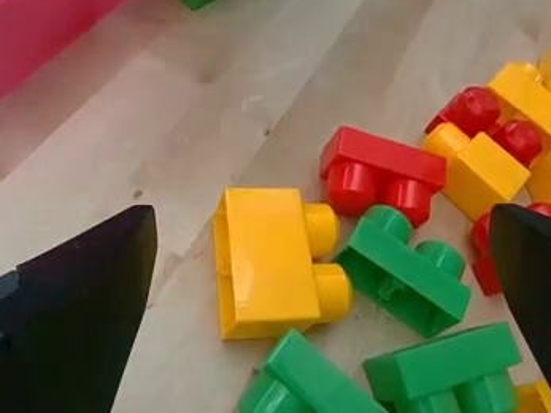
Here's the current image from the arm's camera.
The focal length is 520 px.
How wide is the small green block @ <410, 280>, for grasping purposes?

4.1 cm.

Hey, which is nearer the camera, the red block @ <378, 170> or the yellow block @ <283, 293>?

The yellow block.

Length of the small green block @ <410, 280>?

6.4 cm.

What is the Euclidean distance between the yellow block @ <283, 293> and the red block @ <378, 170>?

9.0 cm.

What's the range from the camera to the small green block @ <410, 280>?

24.6 cm.

